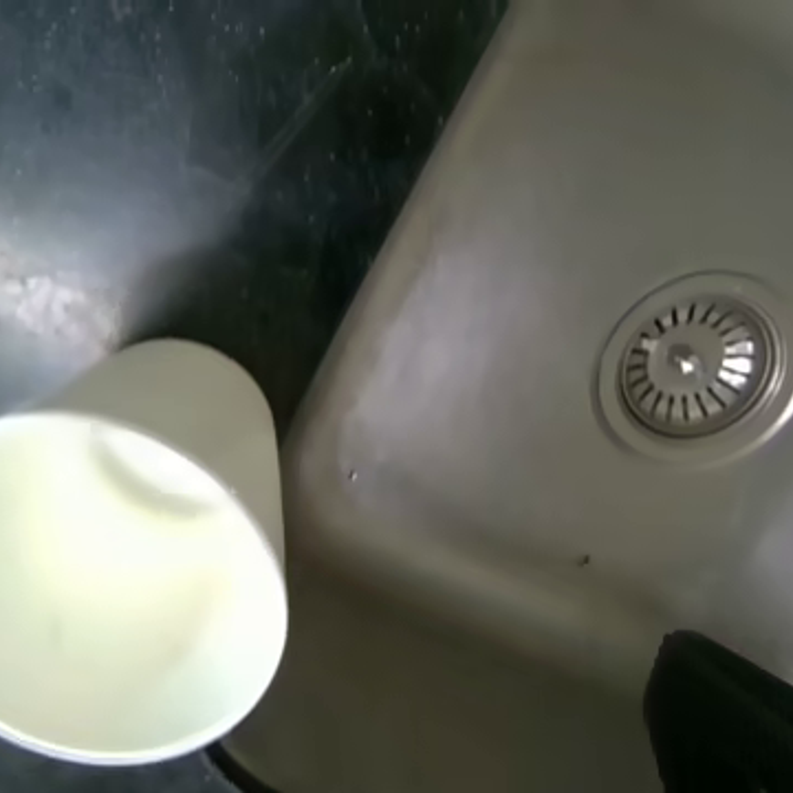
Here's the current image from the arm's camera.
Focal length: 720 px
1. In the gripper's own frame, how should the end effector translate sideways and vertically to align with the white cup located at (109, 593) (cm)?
left by 4.8 centimetres, down by 4.8 centimetres
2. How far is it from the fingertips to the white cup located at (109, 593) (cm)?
approx. 9.3 centimetres
